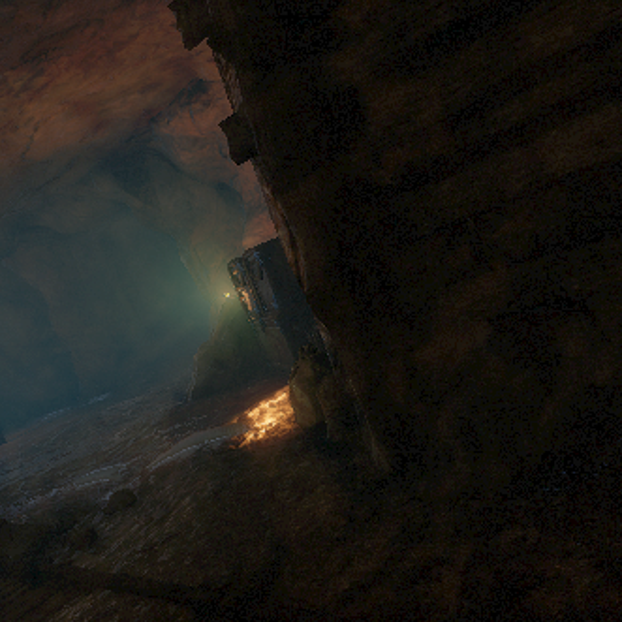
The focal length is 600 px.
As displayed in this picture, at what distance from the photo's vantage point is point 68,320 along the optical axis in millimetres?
18213

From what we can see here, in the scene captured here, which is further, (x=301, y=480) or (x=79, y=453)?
(x=79, y=453)

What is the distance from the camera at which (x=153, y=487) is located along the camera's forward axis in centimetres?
503

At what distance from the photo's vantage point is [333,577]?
8.74 feet

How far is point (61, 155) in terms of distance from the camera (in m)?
12.3

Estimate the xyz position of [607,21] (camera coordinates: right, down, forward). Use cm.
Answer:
(118, -114, 269)

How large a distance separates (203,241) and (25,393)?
10764 mm

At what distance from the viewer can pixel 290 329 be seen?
308 inches

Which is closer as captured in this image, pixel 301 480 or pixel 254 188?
pixel 301 480

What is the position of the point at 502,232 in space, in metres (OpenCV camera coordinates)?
(0.98, -0.38, 3.27)

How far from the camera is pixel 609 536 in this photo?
2342mm

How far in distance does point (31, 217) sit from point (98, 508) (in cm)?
1296

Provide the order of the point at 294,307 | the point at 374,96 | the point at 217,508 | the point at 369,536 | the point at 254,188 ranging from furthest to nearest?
the point at 254,188
the point at 294,307
the point at 217,508
the point at 374,96
the point at 369,536

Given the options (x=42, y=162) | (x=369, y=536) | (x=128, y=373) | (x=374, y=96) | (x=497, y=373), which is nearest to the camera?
(x=369, y=536)

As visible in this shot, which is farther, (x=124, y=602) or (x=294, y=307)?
(x=294, y=307)

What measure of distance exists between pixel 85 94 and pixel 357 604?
9340 mm

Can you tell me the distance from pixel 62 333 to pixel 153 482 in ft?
48.1

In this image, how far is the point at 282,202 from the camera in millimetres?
3265

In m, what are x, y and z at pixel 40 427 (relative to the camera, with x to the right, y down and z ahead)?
(-7.17, 3.10, 15.18)

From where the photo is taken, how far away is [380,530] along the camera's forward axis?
2935 millimetres

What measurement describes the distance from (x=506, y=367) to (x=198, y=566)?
1.95 metres

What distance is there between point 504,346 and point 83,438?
30.0ft

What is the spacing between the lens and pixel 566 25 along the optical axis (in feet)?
9.08
